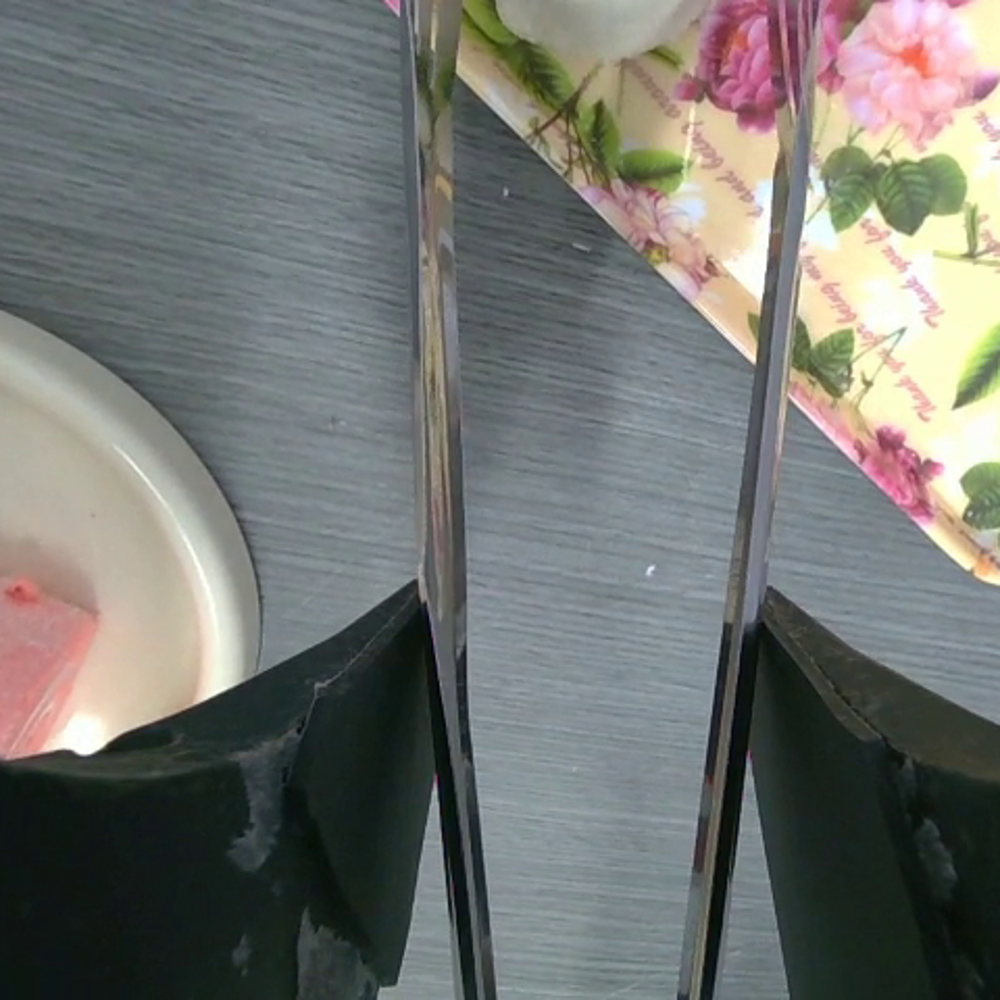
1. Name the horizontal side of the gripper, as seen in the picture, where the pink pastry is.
left
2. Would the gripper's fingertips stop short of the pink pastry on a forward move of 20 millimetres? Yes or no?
no
